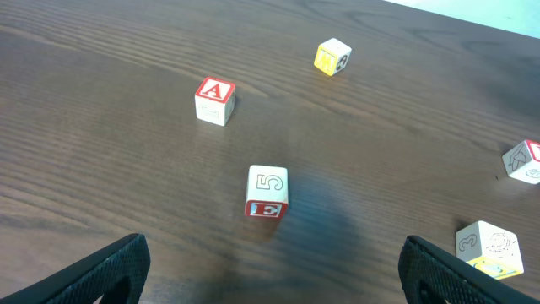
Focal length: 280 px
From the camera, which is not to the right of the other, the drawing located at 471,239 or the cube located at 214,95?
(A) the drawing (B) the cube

B

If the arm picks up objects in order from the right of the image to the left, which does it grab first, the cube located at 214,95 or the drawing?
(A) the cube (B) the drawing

B

